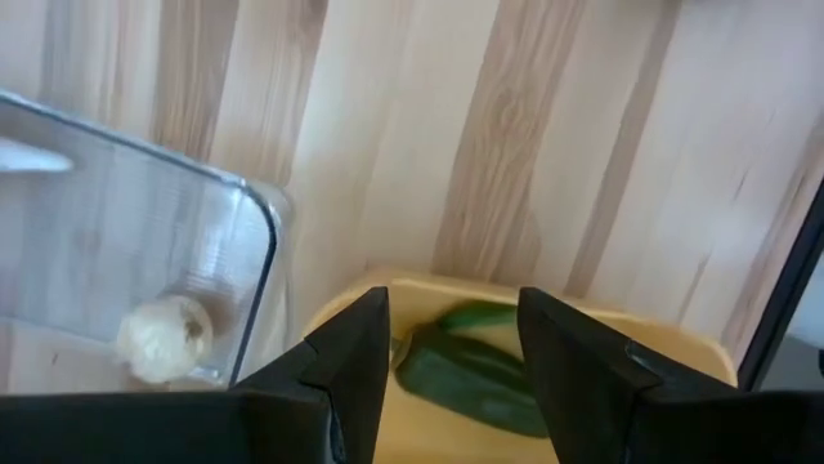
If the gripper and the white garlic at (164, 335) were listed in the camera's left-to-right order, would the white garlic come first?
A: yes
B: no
A
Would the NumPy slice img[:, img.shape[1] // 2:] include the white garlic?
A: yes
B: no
B
